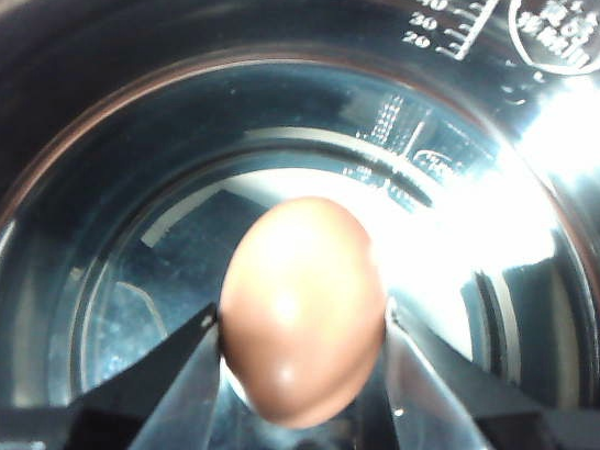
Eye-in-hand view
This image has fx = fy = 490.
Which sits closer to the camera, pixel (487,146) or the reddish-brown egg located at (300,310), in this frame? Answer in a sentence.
The nearer one is the reddish-brown egg located at (300,310).
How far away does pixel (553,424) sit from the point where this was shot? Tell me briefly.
About 6.5 cm.
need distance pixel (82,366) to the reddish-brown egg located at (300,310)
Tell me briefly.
About 9.9 cm apart.
